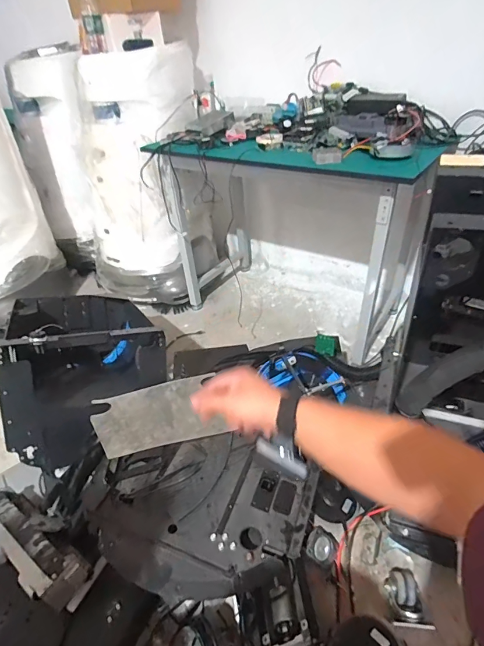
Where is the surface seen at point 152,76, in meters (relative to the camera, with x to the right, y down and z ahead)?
(-0.330, -0.915, 1.458)

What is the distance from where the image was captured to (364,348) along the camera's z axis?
1480 mm

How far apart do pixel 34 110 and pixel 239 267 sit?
1.26 m

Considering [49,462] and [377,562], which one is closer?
[377,562]

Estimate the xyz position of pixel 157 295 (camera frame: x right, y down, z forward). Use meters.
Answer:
(-0.397, -0.127, 1.833)

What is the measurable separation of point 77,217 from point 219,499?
1776 millimetres

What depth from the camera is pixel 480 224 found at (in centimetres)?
46.6

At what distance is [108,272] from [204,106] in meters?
0.85

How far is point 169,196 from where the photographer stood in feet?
5.09

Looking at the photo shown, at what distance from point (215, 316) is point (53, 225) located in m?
1.01

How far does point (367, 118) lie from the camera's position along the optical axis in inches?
51.94

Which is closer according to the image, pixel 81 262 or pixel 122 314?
pixel 122 314

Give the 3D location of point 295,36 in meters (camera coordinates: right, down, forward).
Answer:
(0.287, -1.525, 2.090)

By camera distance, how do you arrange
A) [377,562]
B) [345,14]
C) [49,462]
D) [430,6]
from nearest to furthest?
[377,562] → [49,462] → [430,6] → [345,14]

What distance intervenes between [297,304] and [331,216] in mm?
438

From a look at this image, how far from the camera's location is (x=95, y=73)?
4.953 ft

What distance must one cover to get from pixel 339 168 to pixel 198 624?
116.1 cm

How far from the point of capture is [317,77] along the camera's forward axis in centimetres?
150.0

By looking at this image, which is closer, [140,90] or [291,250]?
[140,90]

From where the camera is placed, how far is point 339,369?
3.961ft

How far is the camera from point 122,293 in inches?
73.55

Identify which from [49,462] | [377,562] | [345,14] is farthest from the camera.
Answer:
[345,14]

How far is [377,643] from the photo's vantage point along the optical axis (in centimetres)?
74.3
